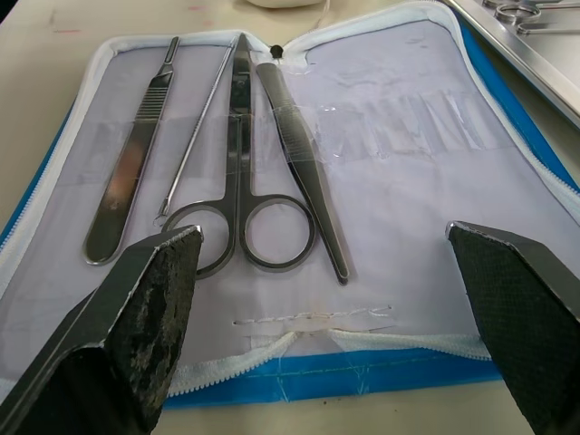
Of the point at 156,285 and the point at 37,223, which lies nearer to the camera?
The point at 156,285 is in front.
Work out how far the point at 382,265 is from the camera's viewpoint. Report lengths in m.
Looks like 0.102 m.
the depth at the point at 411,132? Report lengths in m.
The depth is 0.131 m.
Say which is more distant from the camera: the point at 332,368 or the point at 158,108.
The point at 158,108.
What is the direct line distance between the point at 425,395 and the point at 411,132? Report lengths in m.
roughly 0.089 m
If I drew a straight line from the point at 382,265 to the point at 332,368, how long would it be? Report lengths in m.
That's roughly 0.033 m.
